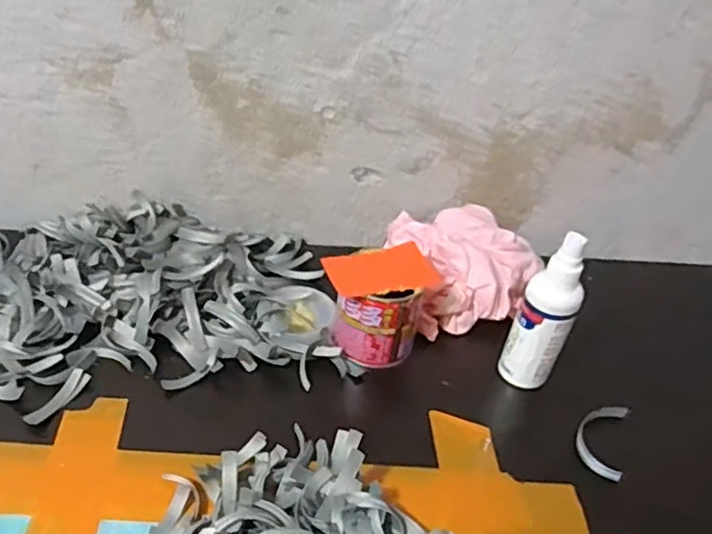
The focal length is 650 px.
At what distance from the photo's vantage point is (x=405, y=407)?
22.66 inches

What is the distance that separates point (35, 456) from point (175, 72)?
12.55 inches

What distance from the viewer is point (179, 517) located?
0.381m

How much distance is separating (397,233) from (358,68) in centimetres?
13.6

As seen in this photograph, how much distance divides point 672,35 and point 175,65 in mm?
393

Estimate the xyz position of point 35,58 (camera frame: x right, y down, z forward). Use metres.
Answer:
(-0.257, -0.162, 0.531)

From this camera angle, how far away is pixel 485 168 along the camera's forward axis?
0.610m

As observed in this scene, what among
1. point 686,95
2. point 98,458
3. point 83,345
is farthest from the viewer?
point 686,95

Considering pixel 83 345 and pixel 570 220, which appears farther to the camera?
pixel 570 220

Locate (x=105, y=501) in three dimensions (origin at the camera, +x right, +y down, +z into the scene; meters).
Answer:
(-0.161, 0.150, 0.387)

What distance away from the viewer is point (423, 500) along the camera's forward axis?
416 millimetres

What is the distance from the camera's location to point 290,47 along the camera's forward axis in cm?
53.9

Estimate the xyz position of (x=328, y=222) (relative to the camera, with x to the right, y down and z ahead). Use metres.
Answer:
(-0.029, -0.037, 0.634)

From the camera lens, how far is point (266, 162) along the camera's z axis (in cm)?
59.3

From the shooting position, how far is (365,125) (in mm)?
581

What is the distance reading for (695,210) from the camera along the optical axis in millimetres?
652

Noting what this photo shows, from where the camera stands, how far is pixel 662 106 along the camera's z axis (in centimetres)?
59.3

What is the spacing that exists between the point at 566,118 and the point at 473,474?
1.061 feet

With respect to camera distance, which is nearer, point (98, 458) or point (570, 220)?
point (98, 458)

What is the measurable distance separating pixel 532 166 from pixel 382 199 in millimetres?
138

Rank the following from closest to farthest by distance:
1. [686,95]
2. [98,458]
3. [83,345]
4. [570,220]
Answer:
[98,458] → [83,345] → [686,95] → [570,220]

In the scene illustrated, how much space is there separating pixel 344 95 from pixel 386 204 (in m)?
0.110

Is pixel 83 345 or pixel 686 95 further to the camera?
pixel 686 95
